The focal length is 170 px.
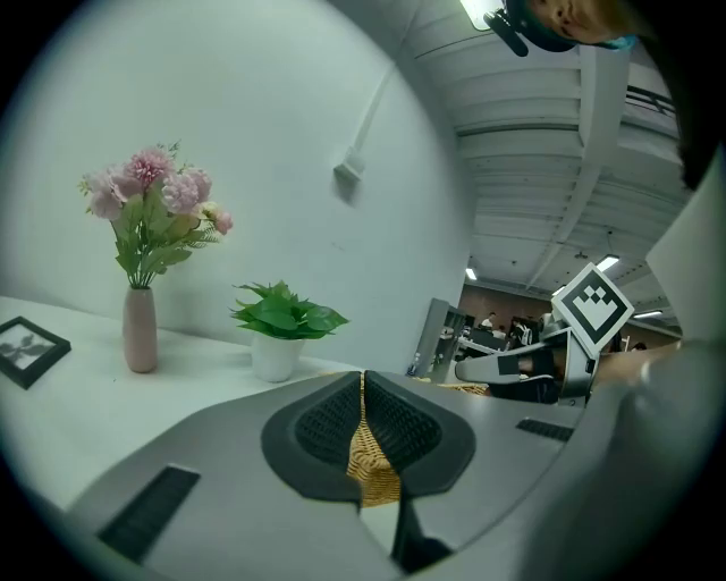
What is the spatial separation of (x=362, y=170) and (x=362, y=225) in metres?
0.195

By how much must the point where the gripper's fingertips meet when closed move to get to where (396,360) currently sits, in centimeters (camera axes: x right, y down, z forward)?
(21.6, 41.7, 95.1)

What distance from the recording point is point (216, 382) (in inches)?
8.52

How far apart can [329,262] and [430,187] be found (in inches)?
35.17

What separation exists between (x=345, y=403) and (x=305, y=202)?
19.97 inches

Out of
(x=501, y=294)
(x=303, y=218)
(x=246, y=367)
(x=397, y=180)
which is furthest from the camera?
(x=501, y=294)

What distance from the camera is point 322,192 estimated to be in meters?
0.483

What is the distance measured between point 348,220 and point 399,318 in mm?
629

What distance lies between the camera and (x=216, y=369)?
247mm

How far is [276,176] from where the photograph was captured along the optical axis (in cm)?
37.6

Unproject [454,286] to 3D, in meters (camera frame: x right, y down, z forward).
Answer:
(1.013, -0.022, 1.755)

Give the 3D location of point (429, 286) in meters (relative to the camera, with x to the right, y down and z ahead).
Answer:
(0.493, -0.015, 1.211)

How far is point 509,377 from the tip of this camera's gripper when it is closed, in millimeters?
142

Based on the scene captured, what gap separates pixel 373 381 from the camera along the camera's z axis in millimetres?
94

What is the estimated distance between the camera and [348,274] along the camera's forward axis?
62.7cm

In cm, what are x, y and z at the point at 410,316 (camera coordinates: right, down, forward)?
(30.7, 17.7, 106.8)

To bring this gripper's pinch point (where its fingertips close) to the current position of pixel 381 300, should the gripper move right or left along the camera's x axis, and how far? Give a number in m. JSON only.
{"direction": "right", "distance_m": 0.085}

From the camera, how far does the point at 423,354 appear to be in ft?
4.093

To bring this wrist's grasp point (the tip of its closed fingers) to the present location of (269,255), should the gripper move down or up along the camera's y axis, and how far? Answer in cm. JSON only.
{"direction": "up", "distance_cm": 13.9}

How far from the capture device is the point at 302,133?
38.5cm

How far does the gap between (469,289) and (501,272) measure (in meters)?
1.270

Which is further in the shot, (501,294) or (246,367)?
(501,294)

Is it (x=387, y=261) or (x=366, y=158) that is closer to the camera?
(x=366, y=158)

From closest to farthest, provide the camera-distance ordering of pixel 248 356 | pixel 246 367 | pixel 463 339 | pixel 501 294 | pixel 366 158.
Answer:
pixel 246 367
pixel 248 356
pixel 366 158
pixel 463 339
pixel 501 294

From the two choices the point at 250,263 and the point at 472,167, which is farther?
the point at 472,167

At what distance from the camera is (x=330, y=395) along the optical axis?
76mm

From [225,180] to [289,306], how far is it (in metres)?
0.340
